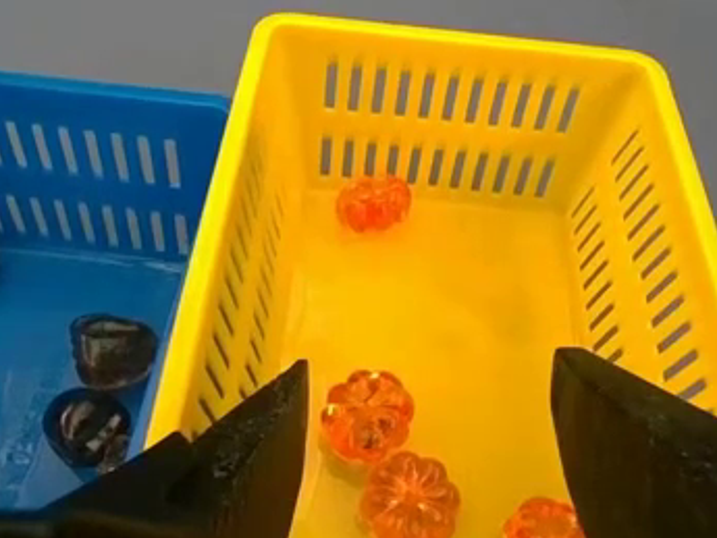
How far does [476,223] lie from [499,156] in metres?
0.022

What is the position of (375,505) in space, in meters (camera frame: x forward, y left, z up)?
(0.159, -0.004, -0.056)

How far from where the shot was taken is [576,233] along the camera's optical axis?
0.207 m

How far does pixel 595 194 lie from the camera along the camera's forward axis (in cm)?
19.9

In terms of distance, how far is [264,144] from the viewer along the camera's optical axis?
17.5 cm

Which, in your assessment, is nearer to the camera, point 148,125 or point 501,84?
point 148,125

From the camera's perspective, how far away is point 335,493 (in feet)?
0.540

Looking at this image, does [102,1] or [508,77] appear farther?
[102,1]

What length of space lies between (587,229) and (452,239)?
0.040 m

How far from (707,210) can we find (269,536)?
125 mm

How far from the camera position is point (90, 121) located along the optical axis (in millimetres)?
170

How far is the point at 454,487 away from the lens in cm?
16.3

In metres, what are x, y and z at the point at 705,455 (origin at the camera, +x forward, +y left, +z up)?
(0.069, -0.036, -0.019)

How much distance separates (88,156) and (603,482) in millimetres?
150

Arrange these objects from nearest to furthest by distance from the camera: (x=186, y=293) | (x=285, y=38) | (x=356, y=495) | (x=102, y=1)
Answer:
(x=186, y=293)
(x=356, y=495)
(x=285, y=38)
(x=102, y=1)

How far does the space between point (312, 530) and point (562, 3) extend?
0.813ft

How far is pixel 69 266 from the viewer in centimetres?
19.8

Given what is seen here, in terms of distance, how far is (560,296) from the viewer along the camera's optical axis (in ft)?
0.664

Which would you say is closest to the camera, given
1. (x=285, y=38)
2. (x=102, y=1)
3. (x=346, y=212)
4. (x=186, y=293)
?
(x=186, y=293)

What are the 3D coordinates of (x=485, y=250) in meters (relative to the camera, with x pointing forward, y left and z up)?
(0.211, -0.039, 0.006)

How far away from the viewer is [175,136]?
170 mm

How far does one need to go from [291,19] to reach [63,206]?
0.274 ft

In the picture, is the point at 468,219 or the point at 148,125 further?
the point at 468,219
